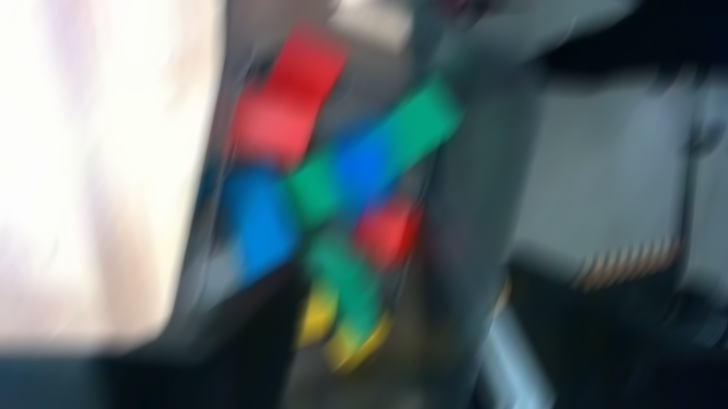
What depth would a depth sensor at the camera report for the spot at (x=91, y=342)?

0.197 meters

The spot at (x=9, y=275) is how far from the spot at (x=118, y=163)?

0.075 meters

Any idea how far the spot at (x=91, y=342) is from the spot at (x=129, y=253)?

0.053 meters

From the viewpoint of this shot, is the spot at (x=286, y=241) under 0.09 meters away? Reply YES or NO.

NO

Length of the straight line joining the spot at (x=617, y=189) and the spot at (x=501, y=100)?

1.593 meters

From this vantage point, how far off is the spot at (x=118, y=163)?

0.188 meters

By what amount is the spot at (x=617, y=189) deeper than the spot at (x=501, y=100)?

1.286 meters

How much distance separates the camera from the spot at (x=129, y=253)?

0.196 meters

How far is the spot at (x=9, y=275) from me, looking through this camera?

0.181 meters

